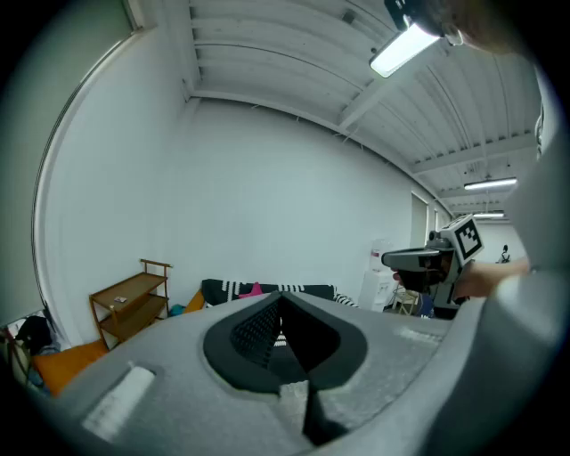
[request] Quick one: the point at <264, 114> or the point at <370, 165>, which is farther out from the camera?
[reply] point at <370, 165>
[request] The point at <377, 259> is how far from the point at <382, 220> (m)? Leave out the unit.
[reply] 0.66
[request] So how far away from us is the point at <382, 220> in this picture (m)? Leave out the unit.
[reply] 1.89
